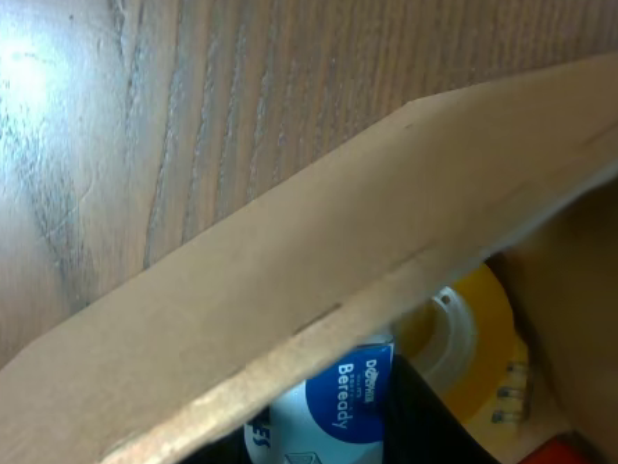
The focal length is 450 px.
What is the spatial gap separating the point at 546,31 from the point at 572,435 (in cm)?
14.3

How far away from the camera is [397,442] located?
74mm

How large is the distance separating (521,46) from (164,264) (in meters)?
0.126

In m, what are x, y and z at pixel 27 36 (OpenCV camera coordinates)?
(-0.075, -0.052, 0.118)

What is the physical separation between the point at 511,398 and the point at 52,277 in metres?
0.153

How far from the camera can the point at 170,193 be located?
132 millimetres

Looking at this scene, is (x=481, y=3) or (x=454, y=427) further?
(x=481, y=3)

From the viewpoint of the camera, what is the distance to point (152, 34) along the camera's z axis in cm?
12.2

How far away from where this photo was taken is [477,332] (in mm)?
136

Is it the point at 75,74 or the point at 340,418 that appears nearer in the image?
the point at 340,418

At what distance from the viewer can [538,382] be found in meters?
0.160

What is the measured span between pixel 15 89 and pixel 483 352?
0.153 m

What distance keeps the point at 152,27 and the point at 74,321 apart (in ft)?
0.278

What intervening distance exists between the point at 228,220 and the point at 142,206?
0.085 ft

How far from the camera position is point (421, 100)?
135 millimetres

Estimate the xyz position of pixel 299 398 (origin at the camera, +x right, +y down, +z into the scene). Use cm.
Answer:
(-0.2, 3.0, 8.1)

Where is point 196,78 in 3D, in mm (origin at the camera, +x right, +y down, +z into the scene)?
(-32, -43, 127)

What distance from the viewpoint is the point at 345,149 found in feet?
0.433

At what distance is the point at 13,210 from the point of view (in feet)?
0.416

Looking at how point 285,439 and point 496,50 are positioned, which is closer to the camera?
point 285,439

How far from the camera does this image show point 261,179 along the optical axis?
13.5cm
